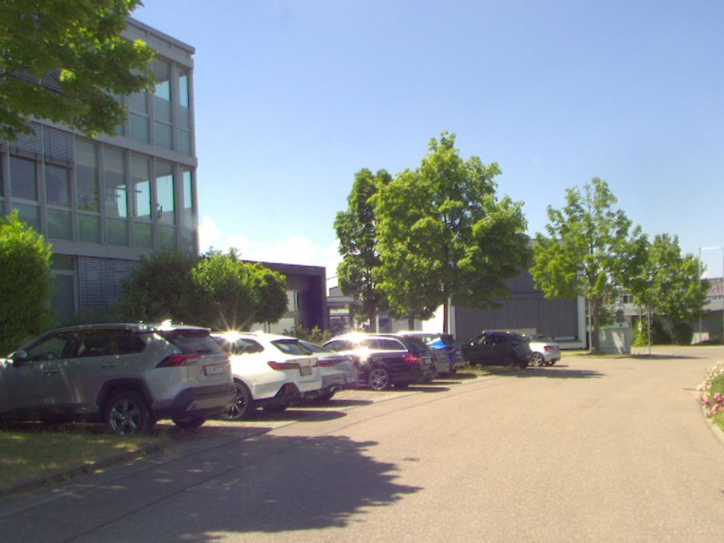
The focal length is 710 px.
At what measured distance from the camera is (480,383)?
21524mm

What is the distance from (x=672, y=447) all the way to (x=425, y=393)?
873 cm

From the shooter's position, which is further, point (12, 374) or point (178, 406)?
point (12, 374)

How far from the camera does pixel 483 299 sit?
2852cm

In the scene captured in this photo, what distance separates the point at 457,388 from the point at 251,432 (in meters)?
10.6

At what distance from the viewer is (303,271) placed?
164 ft

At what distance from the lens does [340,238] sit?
32298 mm

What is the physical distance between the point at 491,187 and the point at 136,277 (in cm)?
1381

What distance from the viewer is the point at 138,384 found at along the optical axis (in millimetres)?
10050

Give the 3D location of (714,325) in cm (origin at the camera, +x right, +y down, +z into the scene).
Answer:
(3299, 493, 6664)

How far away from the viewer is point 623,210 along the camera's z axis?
40.2m

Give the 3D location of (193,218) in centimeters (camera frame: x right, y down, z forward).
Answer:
(-647, -192, 2722)

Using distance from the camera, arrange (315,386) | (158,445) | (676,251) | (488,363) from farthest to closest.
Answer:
(676,251) > (488,363) > (315,386) > (158,445)

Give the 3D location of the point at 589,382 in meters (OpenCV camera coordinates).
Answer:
(7.32, 3.44, 22.69)

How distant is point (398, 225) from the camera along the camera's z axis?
2739 cm

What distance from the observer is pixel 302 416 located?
40.6 ft

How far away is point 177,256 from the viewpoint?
21.2 metres

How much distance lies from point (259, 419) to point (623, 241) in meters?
31.9

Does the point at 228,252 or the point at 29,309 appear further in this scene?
the point at 228,252

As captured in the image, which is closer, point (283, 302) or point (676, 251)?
point (283, 302)

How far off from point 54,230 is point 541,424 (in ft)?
51.9

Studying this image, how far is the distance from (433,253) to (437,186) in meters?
2.55

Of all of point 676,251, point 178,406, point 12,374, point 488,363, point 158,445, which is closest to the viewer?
point 158,445
